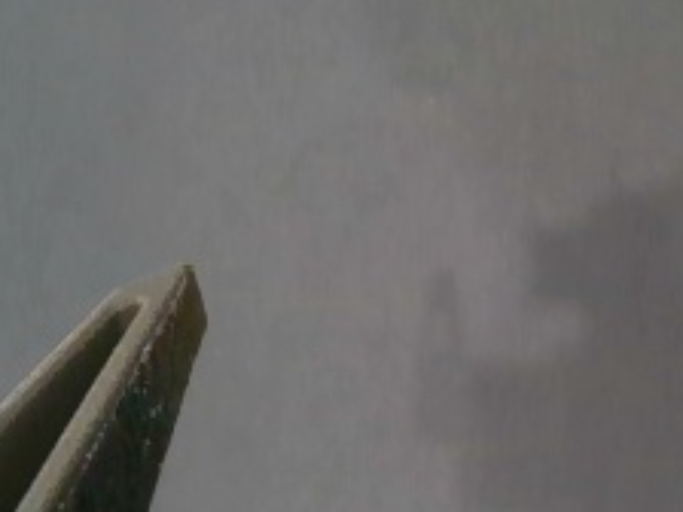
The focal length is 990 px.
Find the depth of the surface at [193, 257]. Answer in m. Approximately 0.344 metres.
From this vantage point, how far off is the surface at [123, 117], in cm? Approximately 34.7 centimetres.
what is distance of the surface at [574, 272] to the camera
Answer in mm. Approximately 308 millimetres.
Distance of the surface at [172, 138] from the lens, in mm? Approximately 343 millimetres.
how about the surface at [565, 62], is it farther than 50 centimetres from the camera No.
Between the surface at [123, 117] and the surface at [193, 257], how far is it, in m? Approximately 0.051 metres.
